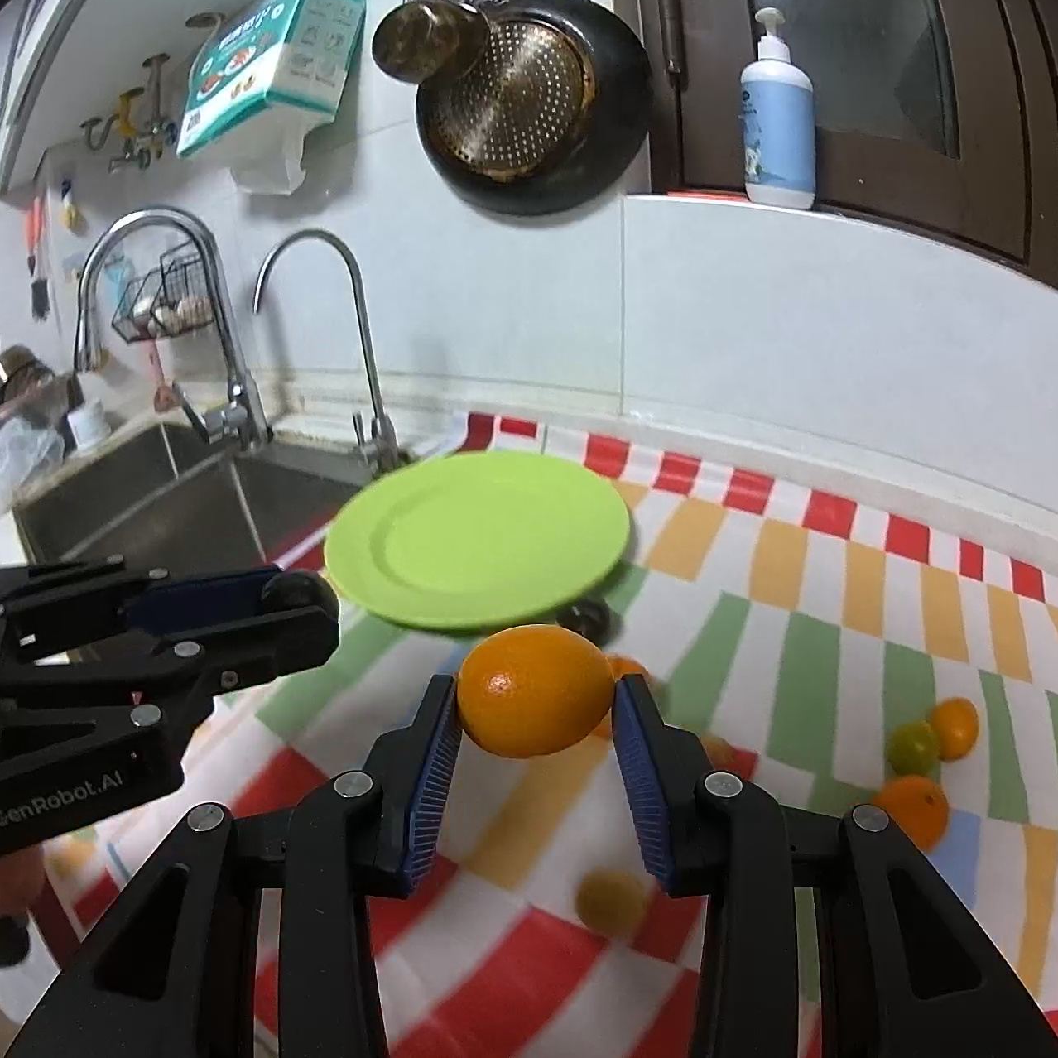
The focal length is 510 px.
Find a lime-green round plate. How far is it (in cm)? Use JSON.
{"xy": [471, 540], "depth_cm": 37.0}
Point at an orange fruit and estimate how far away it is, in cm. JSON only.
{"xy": [536, 685], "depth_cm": 10.6}
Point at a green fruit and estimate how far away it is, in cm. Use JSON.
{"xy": [912, 746], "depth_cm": 18.7}
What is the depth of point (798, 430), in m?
0.385
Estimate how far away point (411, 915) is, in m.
0.164
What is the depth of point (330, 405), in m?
0.624
